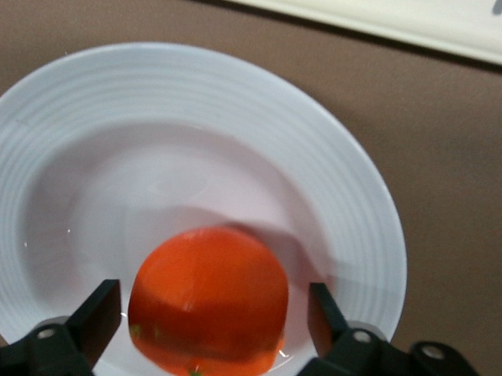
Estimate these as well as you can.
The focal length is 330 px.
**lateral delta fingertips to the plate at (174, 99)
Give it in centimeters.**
Maybe 1.4 cm to the left.

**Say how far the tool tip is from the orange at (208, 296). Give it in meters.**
Looks like 0.038 m.

